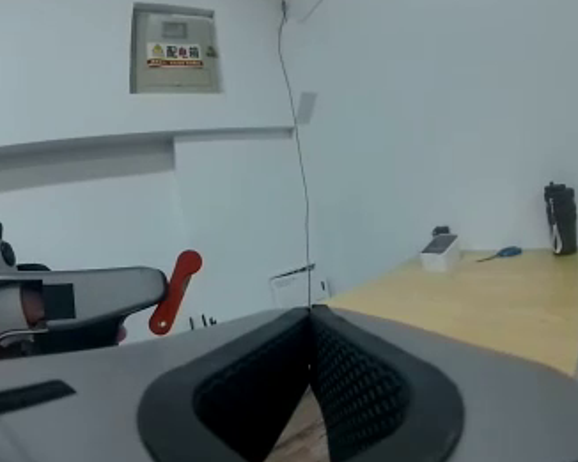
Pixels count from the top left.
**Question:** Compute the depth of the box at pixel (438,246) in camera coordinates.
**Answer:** 78.4 cm

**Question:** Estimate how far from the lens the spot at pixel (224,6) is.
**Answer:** 121.0 cm

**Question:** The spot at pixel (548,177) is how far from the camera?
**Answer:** 57.5 cm

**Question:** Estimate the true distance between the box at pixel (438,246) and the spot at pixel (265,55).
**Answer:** 134.7 cm

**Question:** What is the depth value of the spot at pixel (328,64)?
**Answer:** 120.9 cm

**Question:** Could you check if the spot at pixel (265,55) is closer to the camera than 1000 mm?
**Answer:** No

